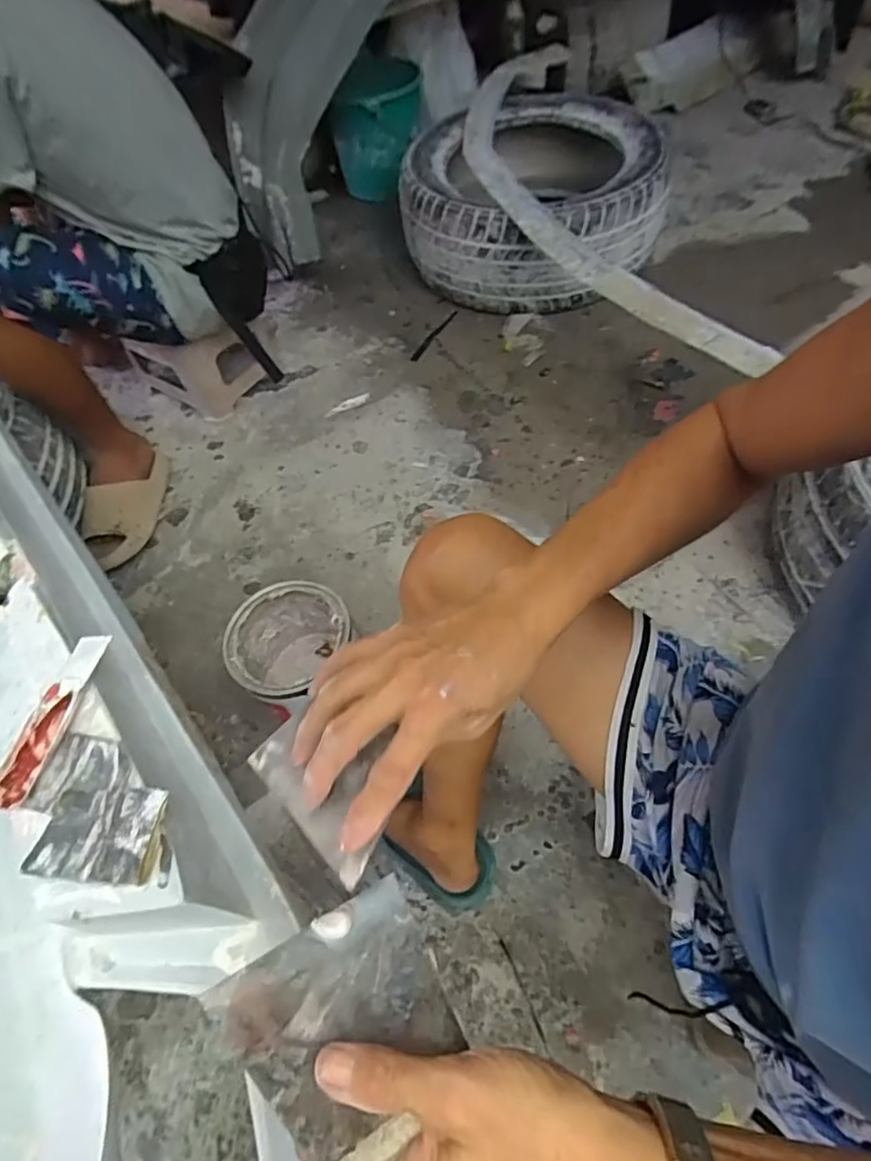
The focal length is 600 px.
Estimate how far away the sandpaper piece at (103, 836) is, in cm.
48.8
